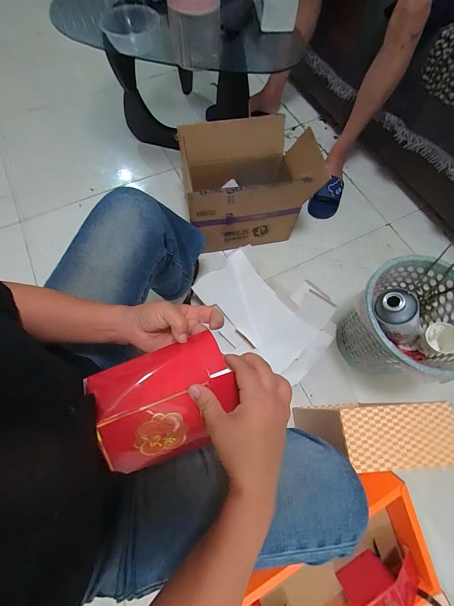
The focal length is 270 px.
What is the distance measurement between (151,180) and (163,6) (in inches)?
19.87

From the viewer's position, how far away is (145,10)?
2.205 feet

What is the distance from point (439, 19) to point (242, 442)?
104.3 cm

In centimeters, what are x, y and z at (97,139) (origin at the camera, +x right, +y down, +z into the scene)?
(-48.8, -61.4, 103.2)

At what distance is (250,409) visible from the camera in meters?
0.274

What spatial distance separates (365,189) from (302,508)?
1133 mm

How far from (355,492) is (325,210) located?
88.5cm

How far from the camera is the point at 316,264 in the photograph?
0.908 m

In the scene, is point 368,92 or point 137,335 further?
point 368,92

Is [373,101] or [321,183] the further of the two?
[373,101]

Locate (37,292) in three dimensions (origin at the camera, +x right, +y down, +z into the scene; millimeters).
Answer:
(-251, -13, 362)

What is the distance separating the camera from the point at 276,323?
820mm

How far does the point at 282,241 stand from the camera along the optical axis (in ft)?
3.136

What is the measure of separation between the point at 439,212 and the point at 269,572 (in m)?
1.109

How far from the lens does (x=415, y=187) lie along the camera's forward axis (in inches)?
37.56

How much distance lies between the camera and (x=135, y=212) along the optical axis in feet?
1.488

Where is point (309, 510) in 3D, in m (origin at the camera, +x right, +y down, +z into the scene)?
(0.097, 0.244, 0.322)

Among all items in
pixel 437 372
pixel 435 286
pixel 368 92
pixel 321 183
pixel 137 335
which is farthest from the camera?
pixel 368 92

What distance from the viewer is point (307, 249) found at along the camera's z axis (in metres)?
0.965

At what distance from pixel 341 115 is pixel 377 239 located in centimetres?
52.3

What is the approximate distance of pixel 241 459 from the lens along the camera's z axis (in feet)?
0.850

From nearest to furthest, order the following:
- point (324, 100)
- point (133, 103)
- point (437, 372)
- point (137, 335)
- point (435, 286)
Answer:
point (137, 335)
point (437, 372)
point (435, 286)
point (133, 103)
point (324, 100)

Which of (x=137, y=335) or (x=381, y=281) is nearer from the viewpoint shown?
(x=137, y=335)
